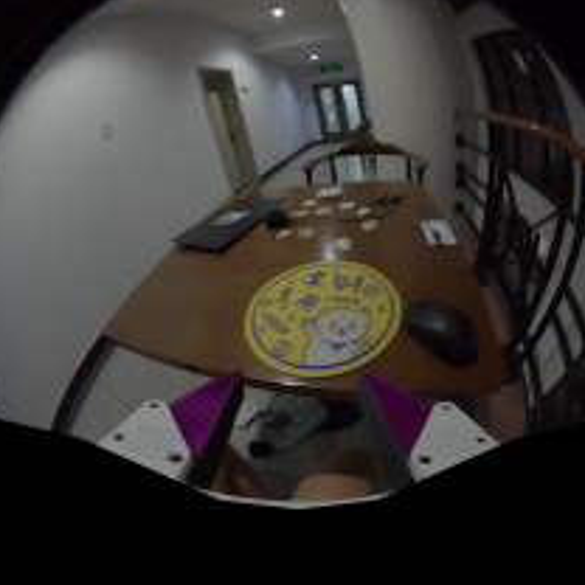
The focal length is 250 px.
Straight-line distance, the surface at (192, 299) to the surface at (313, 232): 29.1 centimetres.
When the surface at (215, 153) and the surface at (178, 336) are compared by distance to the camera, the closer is the surface at (178, 336).
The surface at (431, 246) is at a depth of 40.4 centimetres.
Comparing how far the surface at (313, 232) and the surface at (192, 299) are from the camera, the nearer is the surface at (192, 299).
